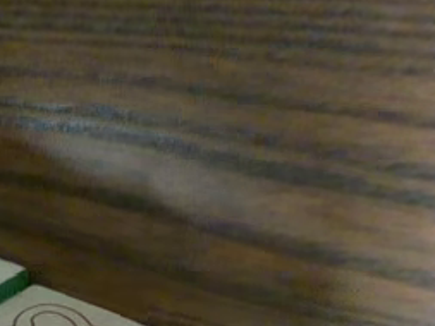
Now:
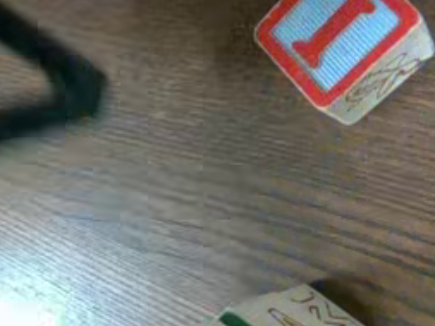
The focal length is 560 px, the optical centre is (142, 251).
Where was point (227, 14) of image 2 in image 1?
out of view
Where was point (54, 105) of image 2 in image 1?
moved
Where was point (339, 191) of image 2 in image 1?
out of view
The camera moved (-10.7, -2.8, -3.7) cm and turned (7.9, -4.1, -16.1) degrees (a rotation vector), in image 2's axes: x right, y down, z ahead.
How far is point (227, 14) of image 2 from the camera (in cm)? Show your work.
Match in image 1: out of view, so can't triangulate
Depth by eye ≈ 18.4 cm
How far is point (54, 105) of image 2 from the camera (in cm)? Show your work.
Match in image 1: it moved, so can't triangulate
Depth by eye ≈ 15.5 cm
